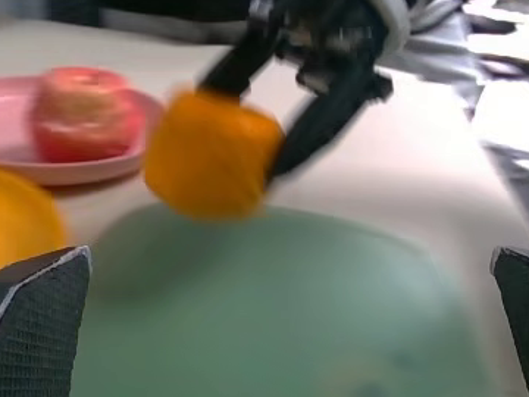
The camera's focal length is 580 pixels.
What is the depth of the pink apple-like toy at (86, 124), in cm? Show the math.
Real size ≈ 6.5 cm
Edge pixels: (86, 68), (86, 161)
Size in the image = 161 - 68 = 93 px
Depth = focal length · real size / size in the image = 580 · 6.5 / 93 = 40.5 cm
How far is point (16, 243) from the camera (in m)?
0.320
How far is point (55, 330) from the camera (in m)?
0.084
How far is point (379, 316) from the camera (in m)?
0.298
